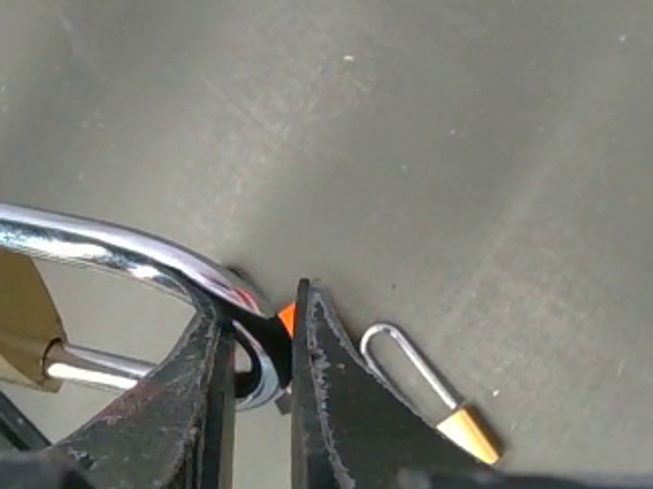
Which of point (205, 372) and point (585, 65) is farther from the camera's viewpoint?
point (585, 65)

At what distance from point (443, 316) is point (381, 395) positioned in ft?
0.910

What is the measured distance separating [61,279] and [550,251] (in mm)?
282

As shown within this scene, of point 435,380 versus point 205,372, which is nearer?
point 205,372

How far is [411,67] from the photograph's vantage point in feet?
1.207

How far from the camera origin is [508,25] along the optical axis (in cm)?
34.8

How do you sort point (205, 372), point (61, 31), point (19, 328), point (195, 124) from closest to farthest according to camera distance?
point (205, 372) < point (19, 328) < point (195, 124) < point (61, 31)

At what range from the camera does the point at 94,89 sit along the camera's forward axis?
1.474ft

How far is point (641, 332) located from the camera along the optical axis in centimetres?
33.4

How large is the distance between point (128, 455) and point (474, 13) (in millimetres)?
317

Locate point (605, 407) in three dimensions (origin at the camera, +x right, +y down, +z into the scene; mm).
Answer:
(117, 68, 343)

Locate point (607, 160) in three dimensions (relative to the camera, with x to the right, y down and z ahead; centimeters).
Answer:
(11.7, -3.5, 33.5)

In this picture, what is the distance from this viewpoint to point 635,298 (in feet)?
1.097

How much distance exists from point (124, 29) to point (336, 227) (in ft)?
0.563

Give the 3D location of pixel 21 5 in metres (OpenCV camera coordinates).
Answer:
(-0.188, -0.148, 0.471)

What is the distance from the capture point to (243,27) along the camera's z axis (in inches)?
15.93

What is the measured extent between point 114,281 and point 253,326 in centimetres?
34.2

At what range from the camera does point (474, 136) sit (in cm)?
35.8

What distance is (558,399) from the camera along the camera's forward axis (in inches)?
13.79

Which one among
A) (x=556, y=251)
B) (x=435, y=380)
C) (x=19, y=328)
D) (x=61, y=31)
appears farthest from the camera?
(x=61, y=31)

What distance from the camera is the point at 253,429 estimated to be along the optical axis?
0.417 meters

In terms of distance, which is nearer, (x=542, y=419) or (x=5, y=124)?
(x=542, y=419)

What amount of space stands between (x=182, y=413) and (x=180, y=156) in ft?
1.148
